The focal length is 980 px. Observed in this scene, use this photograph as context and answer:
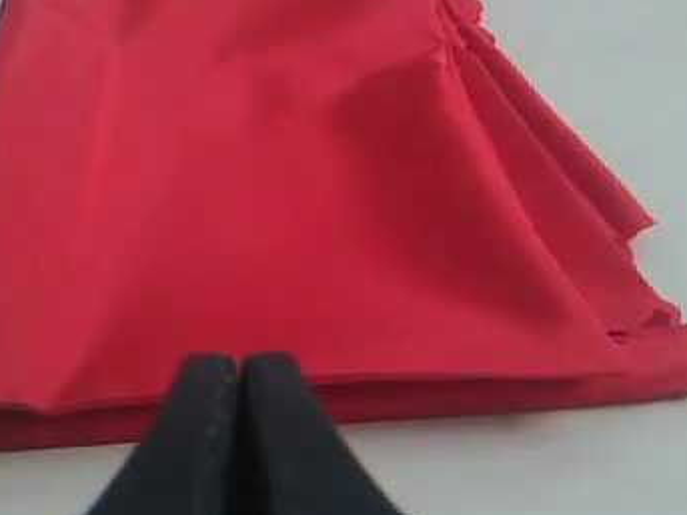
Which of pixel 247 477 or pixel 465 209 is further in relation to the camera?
pixel 465 209

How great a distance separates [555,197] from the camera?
0.466 m

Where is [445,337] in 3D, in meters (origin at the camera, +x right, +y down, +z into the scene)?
(0.037, 0.029, 0.376)

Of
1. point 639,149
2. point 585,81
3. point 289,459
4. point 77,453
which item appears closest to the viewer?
point 289,459

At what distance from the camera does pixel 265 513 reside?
88mm

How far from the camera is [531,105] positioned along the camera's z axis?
0.528 meters

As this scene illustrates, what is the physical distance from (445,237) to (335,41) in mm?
196

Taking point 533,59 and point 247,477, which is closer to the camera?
point 247,477

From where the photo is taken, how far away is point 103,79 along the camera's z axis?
51.1 cm

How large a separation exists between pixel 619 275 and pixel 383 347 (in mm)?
112

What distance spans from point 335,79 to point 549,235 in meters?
0.171

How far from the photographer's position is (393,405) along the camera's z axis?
0.370 meters

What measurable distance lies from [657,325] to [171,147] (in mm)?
237

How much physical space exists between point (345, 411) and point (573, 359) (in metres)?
0.082

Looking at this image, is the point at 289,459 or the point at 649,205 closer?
the point at 289,459

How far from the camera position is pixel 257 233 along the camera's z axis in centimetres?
43.9

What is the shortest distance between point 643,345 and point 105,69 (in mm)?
303

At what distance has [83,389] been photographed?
0.362 m

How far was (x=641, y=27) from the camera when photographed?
2.103ft

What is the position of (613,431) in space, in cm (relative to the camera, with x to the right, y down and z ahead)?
(9.4, 6.0, 37.3)

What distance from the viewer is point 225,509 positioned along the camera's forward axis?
0.296ft

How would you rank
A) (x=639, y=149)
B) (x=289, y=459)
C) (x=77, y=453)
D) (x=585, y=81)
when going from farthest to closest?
(x=585, y=81), (x=639, y=149), (x=77, y=453), (x=289, y=459)

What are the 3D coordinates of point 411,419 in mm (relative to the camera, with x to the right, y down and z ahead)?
(24, 58, 373)
